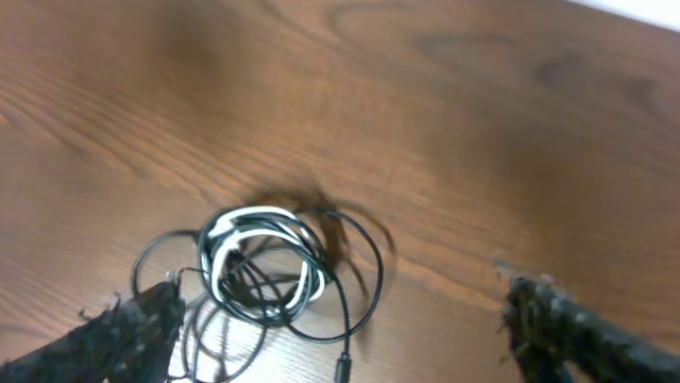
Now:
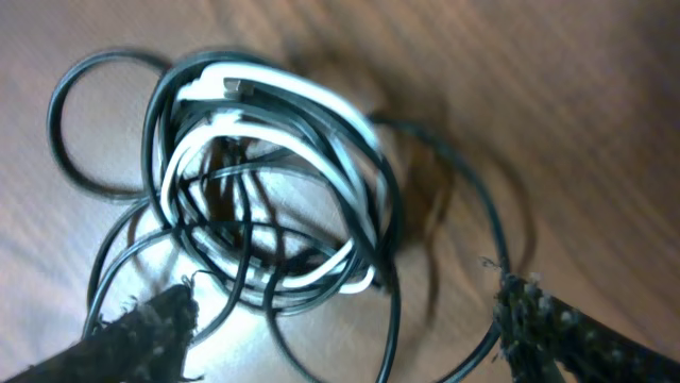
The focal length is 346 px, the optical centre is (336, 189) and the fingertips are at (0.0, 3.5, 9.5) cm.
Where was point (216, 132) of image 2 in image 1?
[228, 247]
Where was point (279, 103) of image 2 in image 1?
[253, 219]
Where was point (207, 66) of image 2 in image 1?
[218, 218]
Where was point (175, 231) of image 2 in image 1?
[223, 304]
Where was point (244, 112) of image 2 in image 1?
[240, 229]
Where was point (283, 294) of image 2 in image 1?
[288, 312]
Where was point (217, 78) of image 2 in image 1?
[225, 221]
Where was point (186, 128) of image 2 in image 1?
[214, 250]
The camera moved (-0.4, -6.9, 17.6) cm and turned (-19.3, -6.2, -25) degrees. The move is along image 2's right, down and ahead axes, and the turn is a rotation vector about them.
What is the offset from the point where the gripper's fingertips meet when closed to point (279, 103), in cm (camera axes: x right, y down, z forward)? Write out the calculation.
Match in image 1: (253, 219)
Lens distortion: small
Without the rotation = (253, 219) rotated by (19.3, 6.2, 25) degrees = (309, 73)
Shift in x = 309 - 279 = 30 px
Pixels from centre = 309 - 336 = -27 px
Depth = (focal length · move right - pixels from centre · move ahead) / shift = (346 · (-0.4) - (-27) · 17.6) / 30 = (-138.4 - (-475.2)) / 30 = 336.8 / 30 = 11.2 cm
Right of the camera = (x - centre x) · depth / focal length = (279 - 336) · 11.2 / 346 = -1.8 cm
Down from the camera = (y - centre y) · depth / focal length = (103 - 189) · 11.2 / 346 = -2.8 cm
Offset = (right, down, depth) - fingertips = (-1.8, -2.8, 11.2) - (0.0, 3.5, 9.5) = (-1.8, -6.3, 1.7) cm
Is that point where the fingertips would close? no
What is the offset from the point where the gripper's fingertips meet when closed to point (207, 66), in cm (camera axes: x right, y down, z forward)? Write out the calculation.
Match in image 1: (218, 218)
Lens distortion: small
Without the rotation = (218, 218) rotated by (19.3, 6.2, 25) degrees = (277, 57)
Shift in x = 277 - 207 = 70 px
Pixels from centre = 277 - 336 = -59 px
Depth = (focal length · move right - pixels from centre · move ahead) / shift = (346 · (-0.4) - (-59) · 17.6) / 70 = (-138.4 - (-1038.4)) / 70 = 900 / 70 = 12.9 cm
Right of the camera = (x - centre x) · depth / focal length = (207 - 336) · 12.9 / 346 = -4.8 cm
Down from the camera = (y - centre y) · depth / focal length = (66 - 189) · 12.9 / 346 = -4.6 cm
Offset = (right, down, depth) - fingertips = (-4.8, -4.6, 12.9) - (0.0, 3.5, 9.5) = (-4.8, -8.1, 3.4) cm
Is that point where the fingertips would close? no
